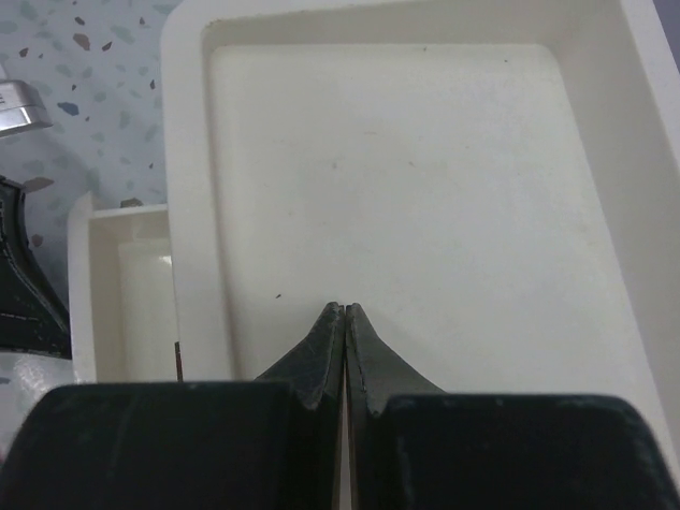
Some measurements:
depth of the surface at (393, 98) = 183 millimetres
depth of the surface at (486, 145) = 186 millimetres
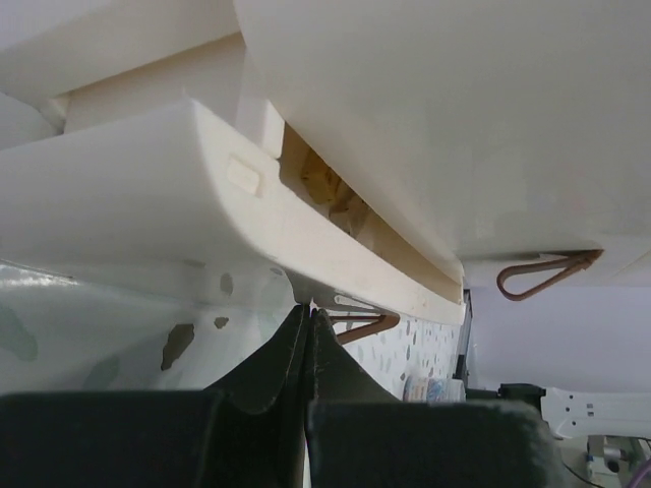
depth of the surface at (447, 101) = 65 millimetres
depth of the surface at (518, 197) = 98 millimetres
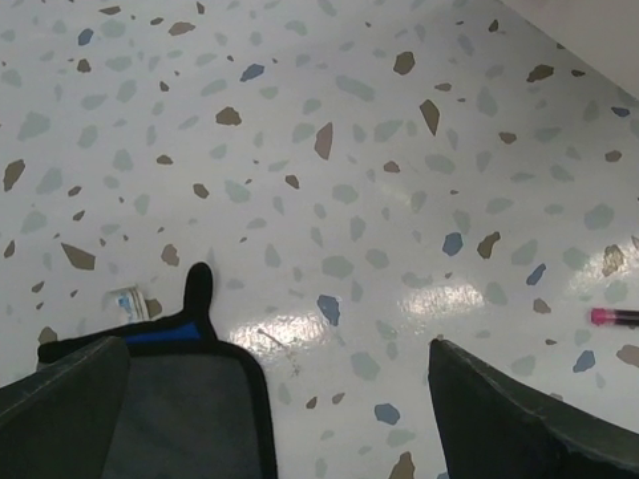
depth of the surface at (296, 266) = 343 millimetres
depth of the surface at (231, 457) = 309 millimetres
